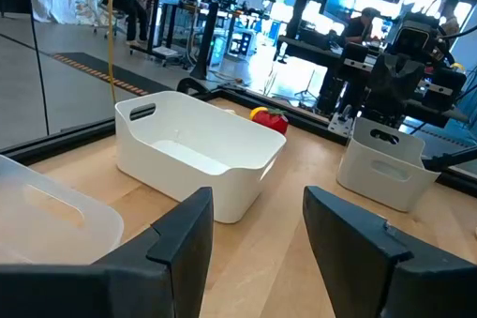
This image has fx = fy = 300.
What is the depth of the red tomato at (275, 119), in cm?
55.6
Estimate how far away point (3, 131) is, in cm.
185.5
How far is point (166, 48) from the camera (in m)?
4.439
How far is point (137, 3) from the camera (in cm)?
395.0
